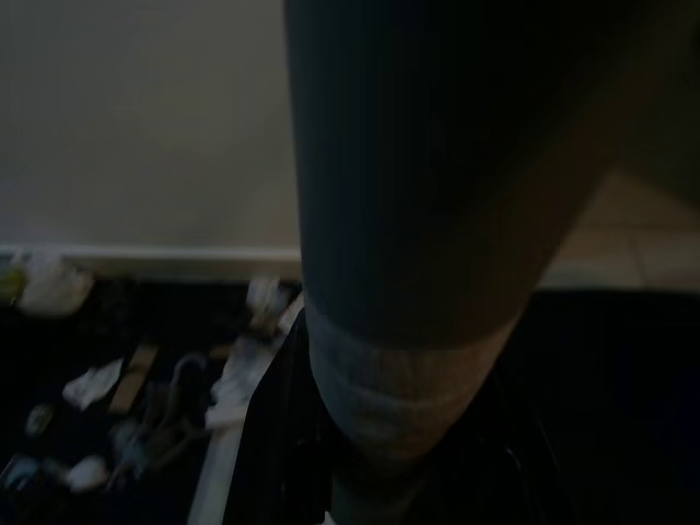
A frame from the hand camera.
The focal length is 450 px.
Input: Estimate the camera's range to the surface at (412, 441). Report lengths in centimetres. Just the number.
Output: 6.5
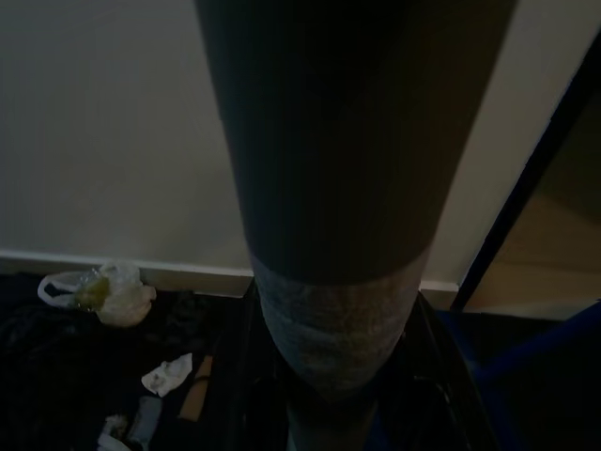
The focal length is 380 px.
Input: Estimate the camera's range to the crumpled plastic bag @ (94, 290). Report lengths in centimetres. Just the number.
Output: 78.1
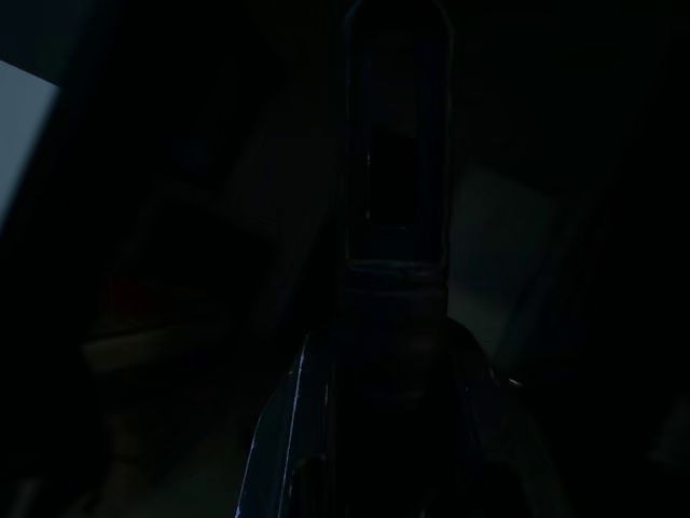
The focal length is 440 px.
Input: Estimate the camera's range to the surface at (415, 330). Report lengths in centimetres. Just the number.
Output: 7.3
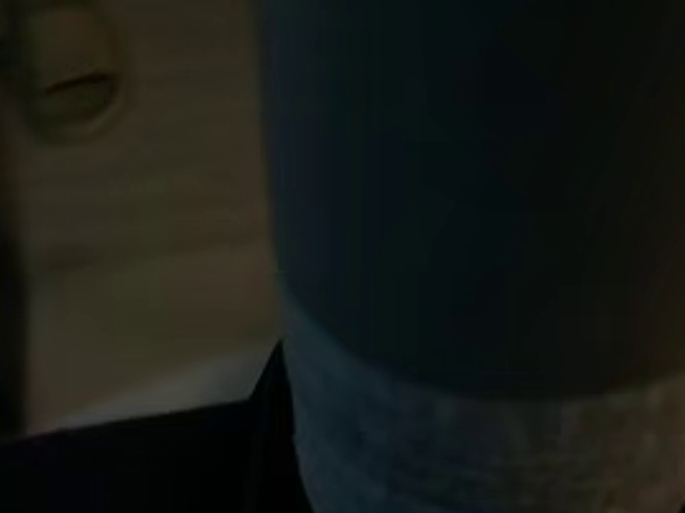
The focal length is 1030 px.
Input: Estimate the camera's range to the thick grey cylinder @ (521, 135). Report lengths in centimetres. Just the number.
Output: 4.7
